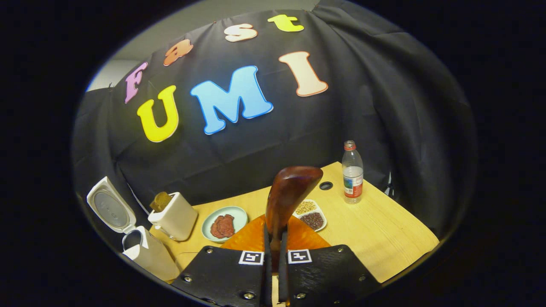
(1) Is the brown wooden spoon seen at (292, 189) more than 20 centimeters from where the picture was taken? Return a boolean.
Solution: False
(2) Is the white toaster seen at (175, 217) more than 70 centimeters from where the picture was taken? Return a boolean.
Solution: False
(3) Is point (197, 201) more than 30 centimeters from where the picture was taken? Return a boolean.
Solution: True
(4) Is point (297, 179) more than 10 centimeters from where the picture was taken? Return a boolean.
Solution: False
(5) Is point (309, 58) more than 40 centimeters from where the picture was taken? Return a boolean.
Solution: True
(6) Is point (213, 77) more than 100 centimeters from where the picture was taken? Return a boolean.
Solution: False
